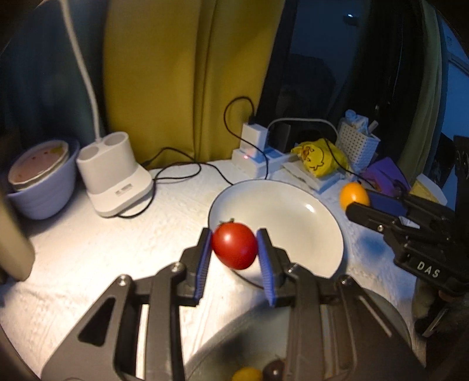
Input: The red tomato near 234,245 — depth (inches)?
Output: approx. 4 in
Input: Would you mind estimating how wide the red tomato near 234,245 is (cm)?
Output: approx. 3 cm
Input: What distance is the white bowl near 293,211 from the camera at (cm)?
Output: approx. 26 cm
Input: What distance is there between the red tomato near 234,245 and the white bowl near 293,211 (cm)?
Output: approx. 18 cm
